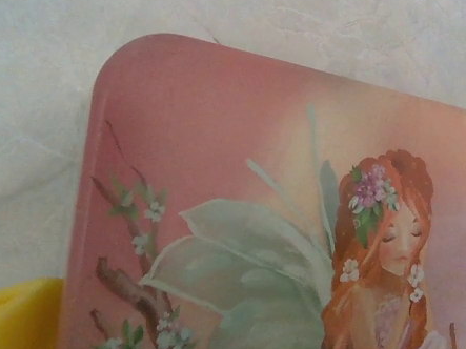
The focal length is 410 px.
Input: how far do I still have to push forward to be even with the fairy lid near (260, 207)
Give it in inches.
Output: Approximately 0.3 inches.
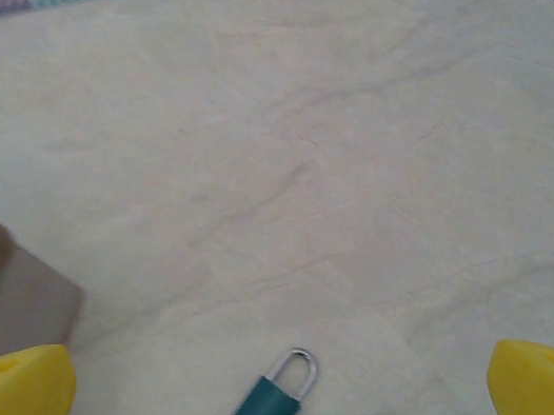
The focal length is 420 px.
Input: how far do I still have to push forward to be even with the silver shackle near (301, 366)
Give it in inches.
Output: Approximately 3.6 inches.
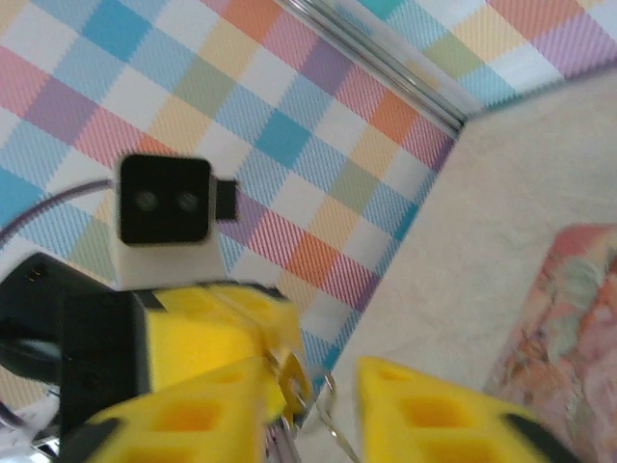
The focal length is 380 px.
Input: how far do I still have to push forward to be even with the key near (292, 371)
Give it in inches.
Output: Approximately 0.4 inches.
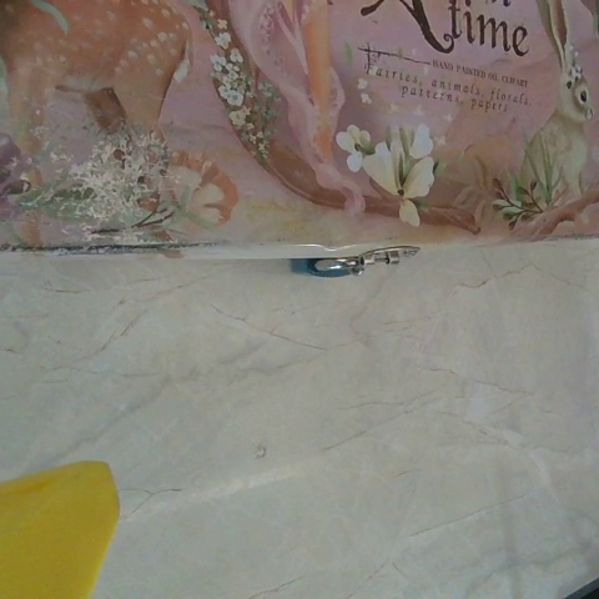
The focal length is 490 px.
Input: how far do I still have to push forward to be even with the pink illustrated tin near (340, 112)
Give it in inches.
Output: Approximately 3.2 inches.
